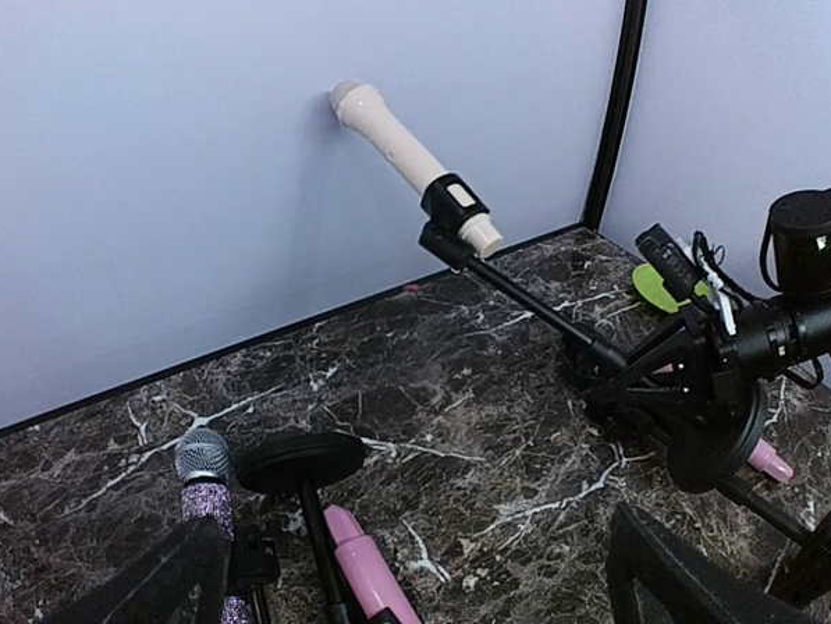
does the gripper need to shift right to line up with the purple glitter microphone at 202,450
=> No.
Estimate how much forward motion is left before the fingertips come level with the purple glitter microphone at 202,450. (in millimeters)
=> About 204 millimeters along the axis.
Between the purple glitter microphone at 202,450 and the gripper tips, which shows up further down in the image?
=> In the image, the gripper tips appear further down.
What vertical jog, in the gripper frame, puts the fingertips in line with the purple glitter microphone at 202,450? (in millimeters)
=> It's 172 millimeters down in the gripper's frame.
